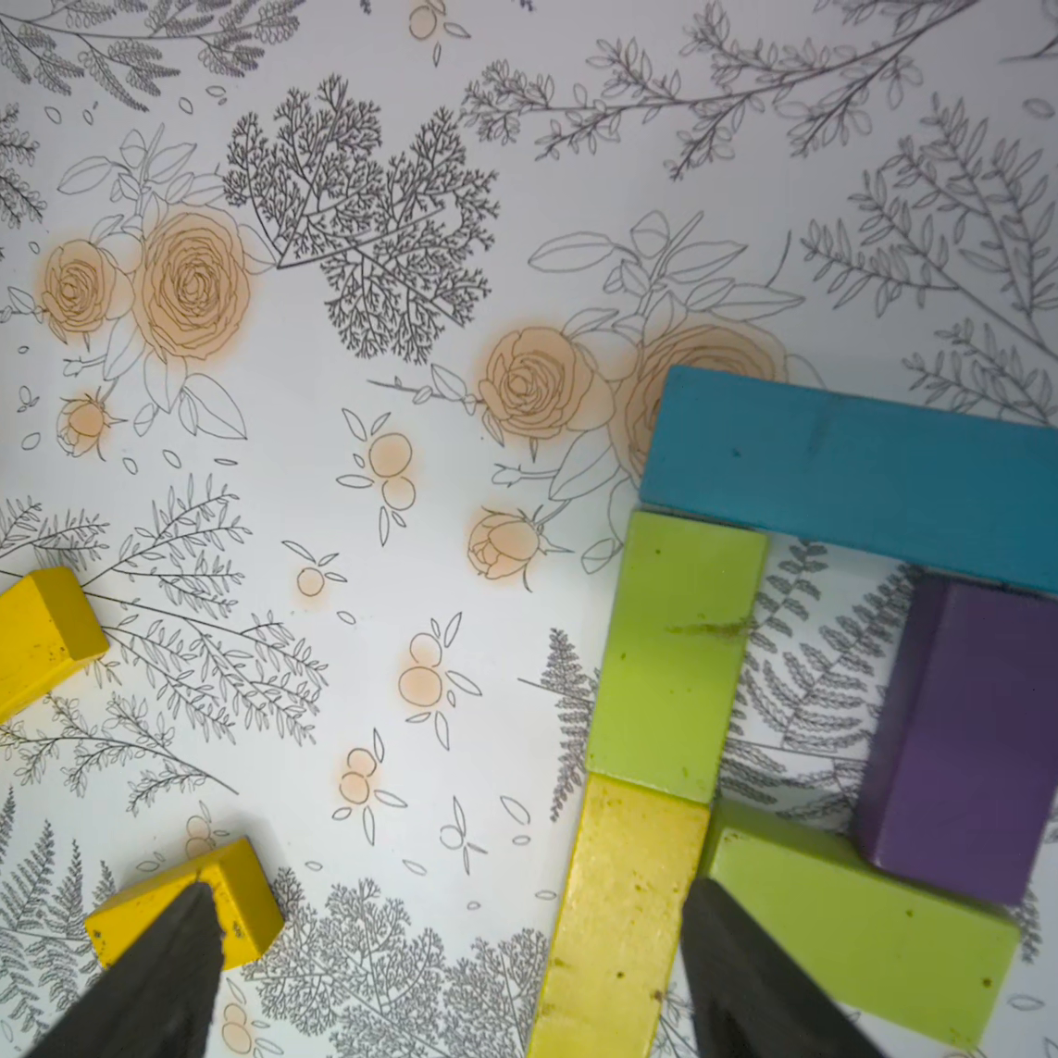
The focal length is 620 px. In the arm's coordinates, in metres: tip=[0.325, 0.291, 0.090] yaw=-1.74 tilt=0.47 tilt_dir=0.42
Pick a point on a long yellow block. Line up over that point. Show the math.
Long yellow block: pixel (612, 941)
Spot straight below the gripper: (522, 738)
Error right in the picture: about 0.024 m
Error up in the picture: about -0.041 m
Picture right, in the arm's axes = (cos(yaw), sin(yaw)) = (cos(-1.74), sin(-1.74)) = (-0.168, -0.986)
Picture up, in the arm's axes = (-sin(yaw), cos(yaw)) = (0.986, -0.168)
Move = error right * picture right + error up * picture up = 0.024 * (-0.168, -0.986) + (-0.041) * (0.986, -0.168) = (-0.044, -0.017) m
Goal = tip + move = (0.325, 0.291) + (-0.044, -0.017) = (0.281, 0.274) m
Distance to move = sqrt((-0.044)^2 + (-0.017)^2) = 0.047 m
Lined up to begin with (within 0.02 m)? 0.047 >= 0.02, so no
